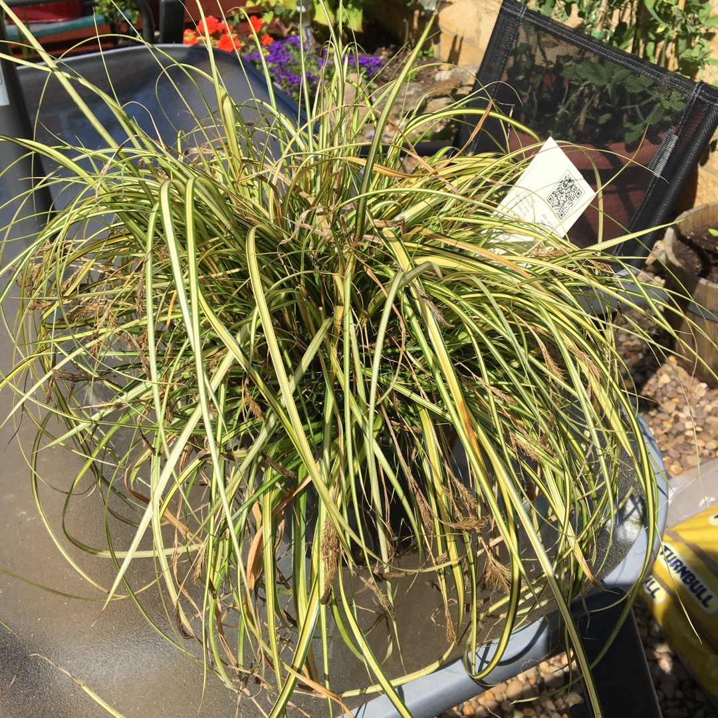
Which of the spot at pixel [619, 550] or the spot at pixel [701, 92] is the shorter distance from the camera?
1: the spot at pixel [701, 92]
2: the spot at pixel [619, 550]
2
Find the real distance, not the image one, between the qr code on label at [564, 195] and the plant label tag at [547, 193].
2.4 cm
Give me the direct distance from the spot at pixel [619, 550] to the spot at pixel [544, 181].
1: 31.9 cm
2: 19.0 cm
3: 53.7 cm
1
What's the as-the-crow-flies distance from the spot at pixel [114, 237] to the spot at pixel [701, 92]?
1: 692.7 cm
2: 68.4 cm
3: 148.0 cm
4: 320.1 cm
2
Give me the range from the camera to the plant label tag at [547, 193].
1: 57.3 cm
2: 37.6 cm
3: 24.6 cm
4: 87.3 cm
4
